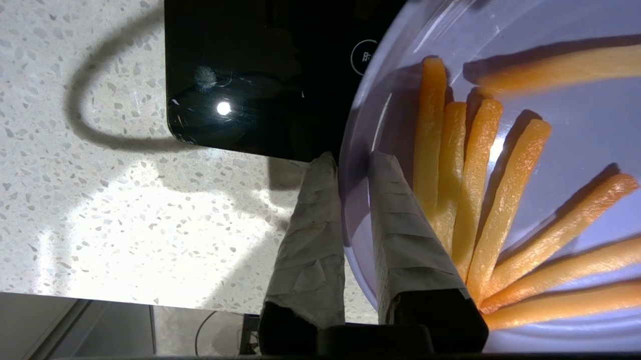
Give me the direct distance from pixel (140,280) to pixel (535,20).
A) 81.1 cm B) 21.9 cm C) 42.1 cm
B
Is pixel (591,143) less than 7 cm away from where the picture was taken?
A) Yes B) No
B
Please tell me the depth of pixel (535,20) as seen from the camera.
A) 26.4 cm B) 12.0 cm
B
